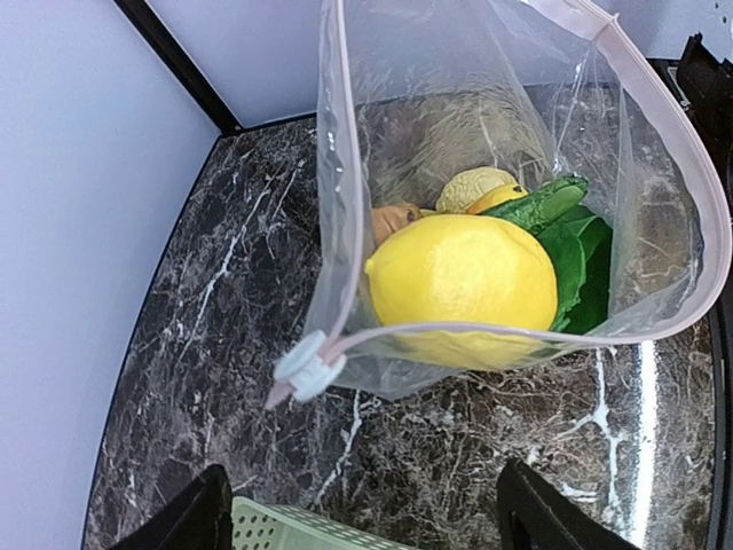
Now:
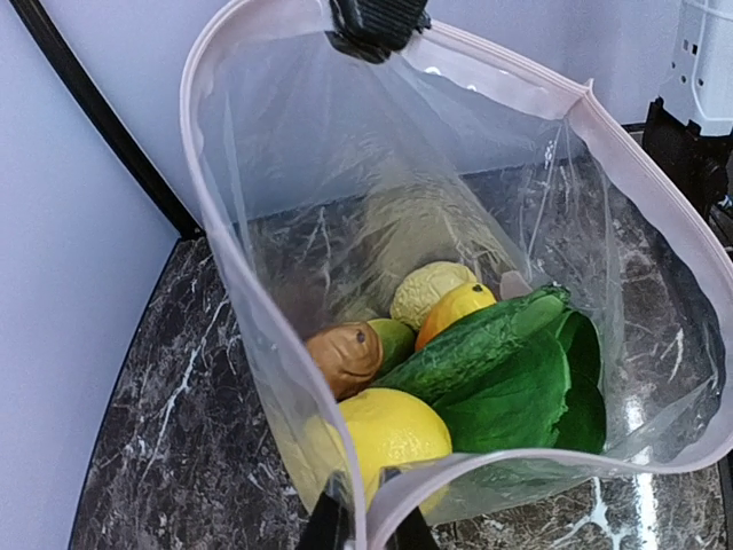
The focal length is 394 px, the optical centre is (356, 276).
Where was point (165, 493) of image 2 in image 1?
[201, 371]
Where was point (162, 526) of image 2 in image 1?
[196, 403]
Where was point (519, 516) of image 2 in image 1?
[528, 405]
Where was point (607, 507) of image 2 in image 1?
[609, 409]
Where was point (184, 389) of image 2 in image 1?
[224, 273]
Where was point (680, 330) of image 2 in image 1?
[696, 259]
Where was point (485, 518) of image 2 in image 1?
[497, 403]
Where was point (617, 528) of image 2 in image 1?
[616, 432]
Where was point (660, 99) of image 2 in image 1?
[699, 34]
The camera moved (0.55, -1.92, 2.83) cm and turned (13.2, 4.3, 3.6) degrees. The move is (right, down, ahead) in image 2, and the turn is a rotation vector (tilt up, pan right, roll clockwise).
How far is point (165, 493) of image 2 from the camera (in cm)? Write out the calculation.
Match in image 1: (201, 371)
Lens distortion: too large to triangulate
Depth ≈ 35.8 cm
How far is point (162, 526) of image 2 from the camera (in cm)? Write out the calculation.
Match in image 1: (196, 403)
Lens distortion: too large to triangulate
Depth ≈ 33.1 cm
